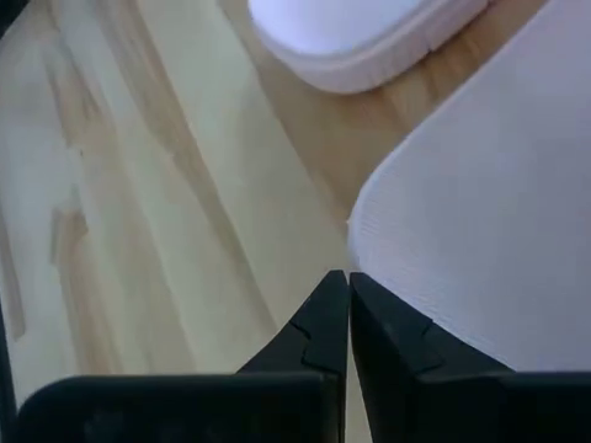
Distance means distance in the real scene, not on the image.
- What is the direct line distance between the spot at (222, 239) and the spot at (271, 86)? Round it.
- Roughly 7 centimeters
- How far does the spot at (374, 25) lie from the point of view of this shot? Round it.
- Roughly 13 centimeters
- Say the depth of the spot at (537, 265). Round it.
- Roughly 11 centimeters
